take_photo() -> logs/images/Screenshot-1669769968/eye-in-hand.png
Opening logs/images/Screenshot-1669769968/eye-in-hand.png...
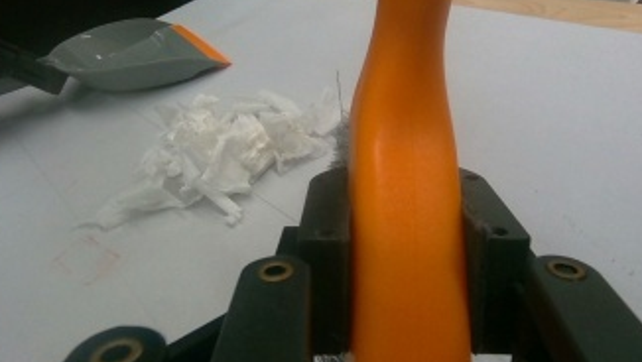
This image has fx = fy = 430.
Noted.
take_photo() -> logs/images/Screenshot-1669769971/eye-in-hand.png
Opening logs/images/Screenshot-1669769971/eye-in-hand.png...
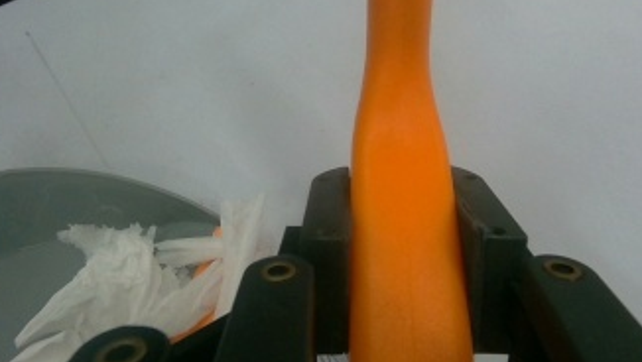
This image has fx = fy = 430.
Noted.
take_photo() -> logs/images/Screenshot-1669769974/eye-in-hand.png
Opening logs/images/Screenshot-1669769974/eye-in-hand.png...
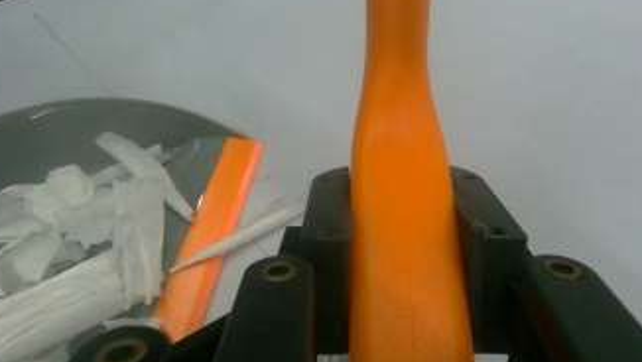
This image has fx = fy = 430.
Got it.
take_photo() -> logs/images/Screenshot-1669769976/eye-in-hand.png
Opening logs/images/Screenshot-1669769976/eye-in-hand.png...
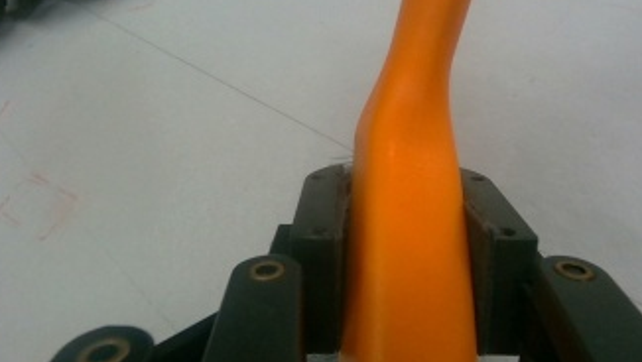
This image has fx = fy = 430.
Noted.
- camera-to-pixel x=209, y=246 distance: 17.2 centimetres
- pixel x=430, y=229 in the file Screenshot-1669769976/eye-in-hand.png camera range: 8.2 centimetres
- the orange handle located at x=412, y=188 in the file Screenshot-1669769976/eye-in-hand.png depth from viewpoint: 8.7 centimetres
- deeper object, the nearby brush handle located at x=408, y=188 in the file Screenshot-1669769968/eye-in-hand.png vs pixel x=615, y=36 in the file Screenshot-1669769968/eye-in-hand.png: pixel x=615, y=36 in the file Screenshot-1669769968/eye-in-hand.png
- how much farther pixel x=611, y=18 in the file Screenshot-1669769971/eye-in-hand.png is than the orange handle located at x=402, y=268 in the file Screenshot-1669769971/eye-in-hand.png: 13.9 centimetres
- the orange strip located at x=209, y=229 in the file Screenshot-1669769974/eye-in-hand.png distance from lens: 18.8 centimetres
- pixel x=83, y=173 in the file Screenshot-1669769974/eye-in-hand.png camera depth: 21.2 centimetres
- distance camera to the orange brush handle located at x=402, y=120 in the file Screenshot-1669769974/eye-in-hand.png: 10.1 centimetres
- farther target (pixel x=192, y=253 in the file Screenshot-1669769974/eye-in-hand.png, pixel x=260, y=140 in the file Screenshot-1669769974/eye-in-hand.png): pixel x=260, y=140 in the file Screenshot-1669769974/eye-in-hand.png
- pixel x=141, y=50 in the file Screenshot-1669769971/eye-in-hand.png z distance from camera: 26.5 centimetres
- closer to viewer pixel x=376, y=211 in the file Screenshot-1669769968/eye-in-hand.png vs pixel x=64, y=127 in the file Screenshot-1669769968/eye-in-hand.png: pixel x=376, y=211 in the file Screenshot-1669769968/eye-in-hand.png
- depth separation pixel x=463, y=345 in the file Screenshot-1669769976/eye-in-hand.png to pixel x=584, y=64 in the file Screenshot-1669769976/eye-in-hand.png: 8.8 centimetres
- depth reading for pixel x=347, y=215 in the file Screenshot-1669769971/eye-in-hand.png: 8.6 centimetres
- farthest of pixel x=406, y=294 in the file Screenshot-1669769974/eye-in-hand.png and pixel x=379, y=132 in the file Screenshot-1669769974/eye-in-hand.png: pixel x=379, y=132 in the file Screenshot-1669769974/eye-in-hand.png
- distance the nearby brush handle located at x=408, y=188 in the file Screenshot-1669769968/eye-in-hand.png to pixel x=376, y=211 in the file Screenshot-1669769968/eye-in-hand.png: 0.8 centimetres
